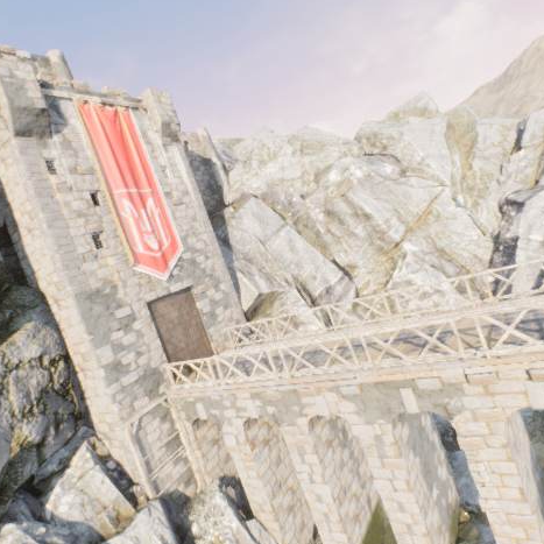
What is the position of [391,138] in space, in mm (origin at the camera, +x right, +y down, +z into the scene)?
(9733, -10946, 29787)

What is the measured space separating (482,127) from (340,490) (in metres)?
28.7

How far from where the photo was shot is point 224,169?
28.3 meters

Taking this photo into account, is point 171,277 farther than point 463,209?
No

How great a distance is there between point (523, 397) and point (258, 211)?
2009 centimetres

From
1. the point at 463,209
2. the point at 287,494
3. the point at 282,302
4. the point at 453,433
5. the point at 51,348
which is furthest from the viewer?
the point at 463,209

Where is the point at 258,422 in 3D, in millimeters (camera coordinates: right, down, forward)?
(-582, 6180, 15804)

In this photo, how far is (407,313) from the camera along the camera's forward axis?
14540mm

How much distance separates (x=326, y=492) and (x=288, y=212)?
63.1ft

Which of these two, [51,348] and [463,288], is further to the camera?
[463,288]

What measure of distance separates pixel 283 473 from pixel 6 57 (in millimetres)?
25384

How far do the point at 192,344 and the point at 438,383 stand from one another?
39.6 ft

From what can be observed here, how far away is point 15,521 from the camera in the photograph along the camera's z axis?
481 inches

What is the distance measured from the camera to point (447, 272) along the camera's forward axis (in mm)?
24981

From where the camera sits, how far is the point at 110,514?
13.7 metres

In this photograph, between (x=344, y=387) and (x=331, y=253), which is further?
(x=331, y=253)

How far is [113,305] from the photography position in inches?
617

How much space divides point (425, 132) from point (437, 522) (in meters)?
26.4

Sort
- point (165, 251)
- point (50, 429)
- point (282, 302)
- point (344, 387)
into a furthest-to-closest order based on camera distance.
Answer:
point (282, 302) > point (165, 251) > point (50, 429) > point (344, 387)

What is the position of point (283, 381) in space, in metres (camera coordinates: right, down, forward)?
(0.40, 3.69, 12.94)

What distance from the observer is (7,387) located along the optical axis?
1288 centimetres

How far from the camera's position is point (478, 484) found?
10.6 metres

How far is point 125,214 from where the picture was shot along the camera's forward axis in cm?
1697
